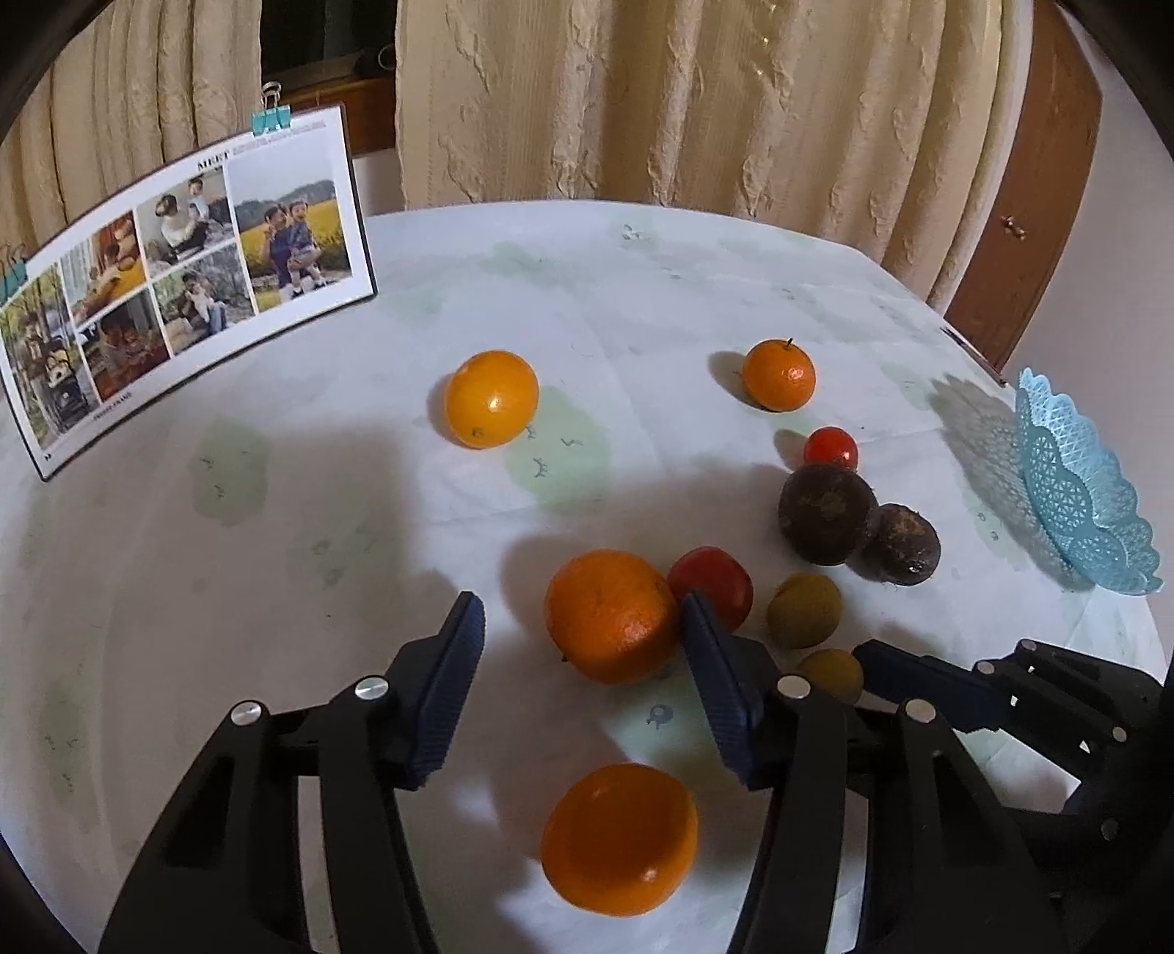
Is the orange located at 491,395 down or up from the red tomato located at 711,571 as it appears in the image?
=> up
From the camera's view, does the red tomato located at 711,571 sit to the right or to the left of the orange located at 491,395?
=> right
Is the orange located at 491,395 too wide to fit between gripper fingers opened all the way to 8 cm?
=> no
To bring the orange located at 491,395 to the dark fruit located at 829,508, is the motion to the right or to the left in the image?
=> right
